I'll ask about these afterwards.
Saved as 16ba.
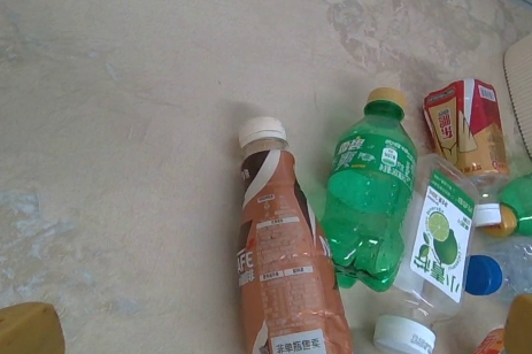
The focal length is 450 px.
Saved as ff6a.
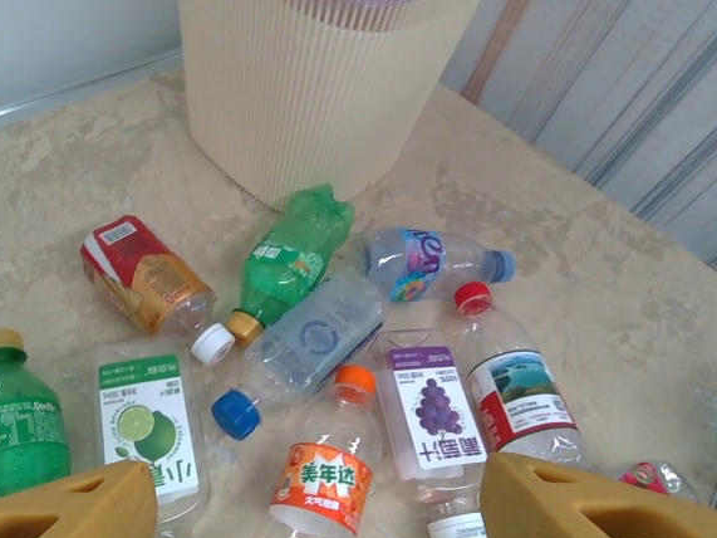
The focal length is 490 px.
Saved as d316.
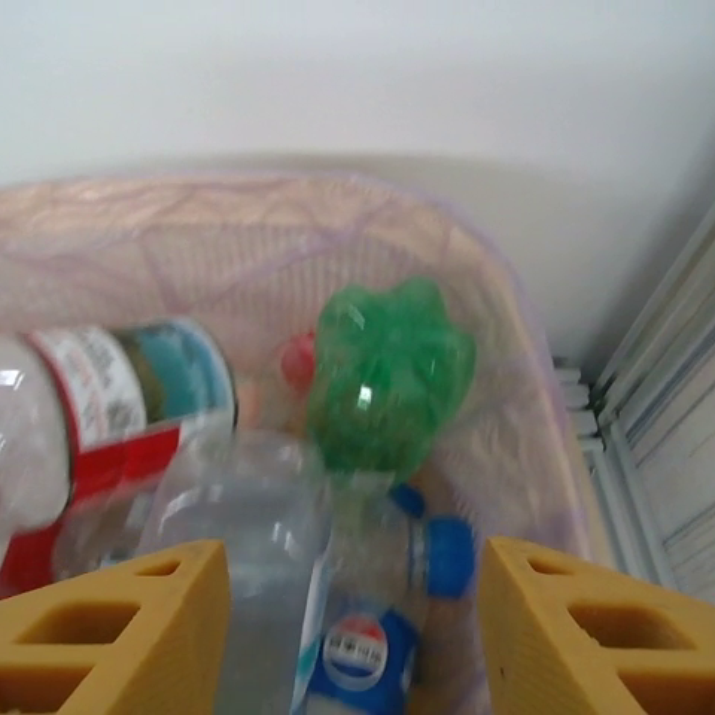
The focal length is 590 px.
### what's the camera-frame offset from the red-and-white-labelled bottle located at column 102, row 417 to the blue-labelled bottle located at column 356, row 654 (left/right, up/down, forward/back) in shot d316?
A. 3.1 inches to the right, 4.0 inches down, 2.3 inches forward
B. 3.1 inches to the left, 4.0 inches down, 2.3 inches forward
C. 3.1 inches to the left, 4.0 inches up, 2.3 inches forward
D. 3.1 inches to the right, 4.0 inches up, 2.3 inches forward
A

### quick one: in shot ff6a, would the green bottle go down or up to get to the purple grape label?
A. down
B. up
B

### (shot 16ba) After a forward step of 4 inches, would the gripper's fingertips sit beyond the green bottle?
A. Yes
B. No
B

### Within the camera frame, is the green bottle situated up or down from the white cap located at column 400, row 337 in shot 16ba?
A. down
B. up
B

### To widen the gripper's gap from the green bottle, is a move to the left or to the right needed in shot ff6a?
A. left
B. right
B

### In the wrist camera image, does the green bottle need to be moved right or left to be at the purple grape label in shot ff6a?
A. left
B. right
B

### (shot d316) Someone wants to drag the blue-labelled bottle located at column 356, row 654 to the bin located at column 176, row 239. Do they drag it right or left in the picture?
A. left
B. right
A

